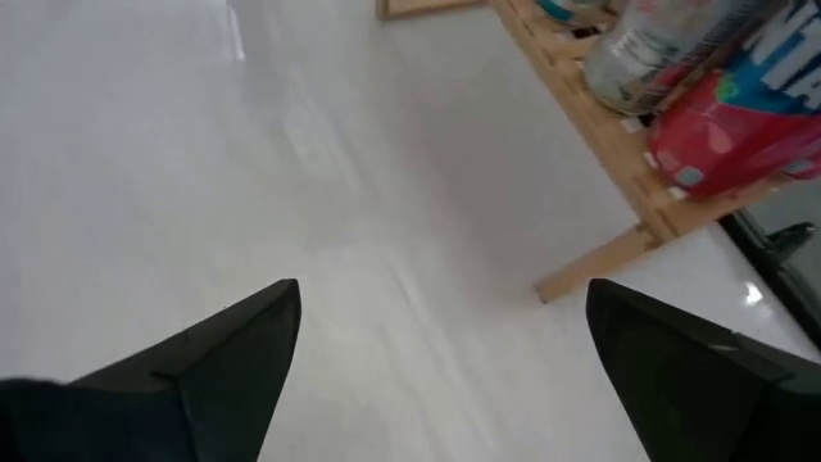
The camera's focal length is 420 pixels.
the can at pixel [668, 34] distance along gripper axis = 15 cm.
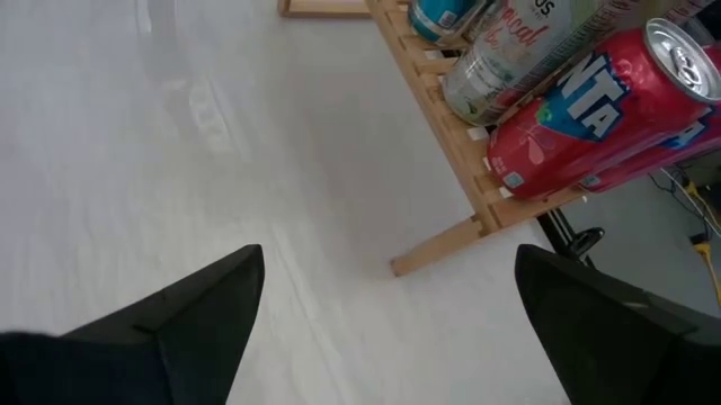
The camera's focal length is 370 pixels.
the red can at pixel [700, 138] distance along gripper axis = 14 cm.
